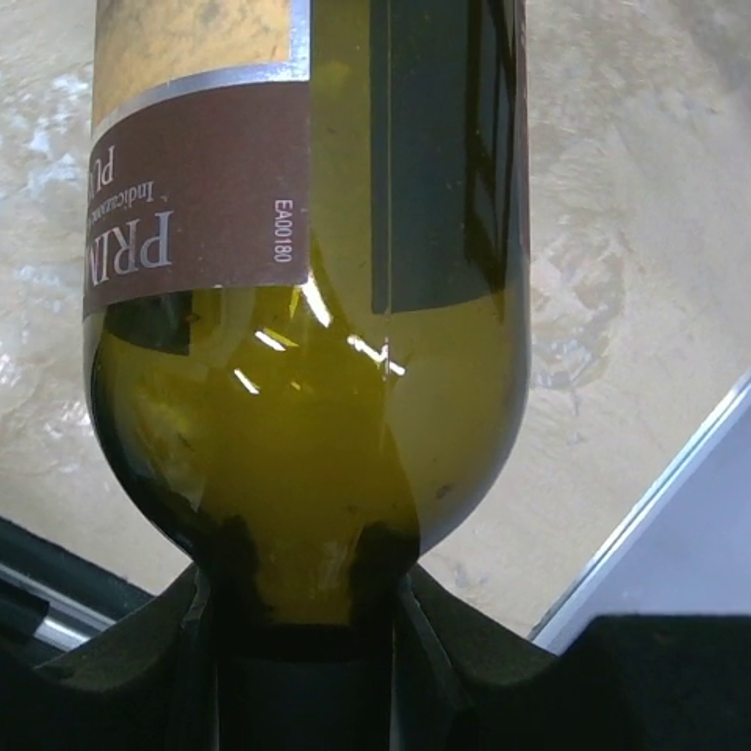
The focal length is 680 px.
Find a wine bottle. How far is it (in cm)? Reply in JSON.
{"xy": [307, 344], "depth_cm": 8.4}
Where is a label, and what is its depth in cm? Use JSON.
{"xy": [201, 63], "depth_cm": 8.6}
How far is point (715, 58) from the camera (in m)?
0.281
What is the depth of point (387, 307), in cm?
8.6
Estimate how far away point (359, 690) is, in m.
0.097
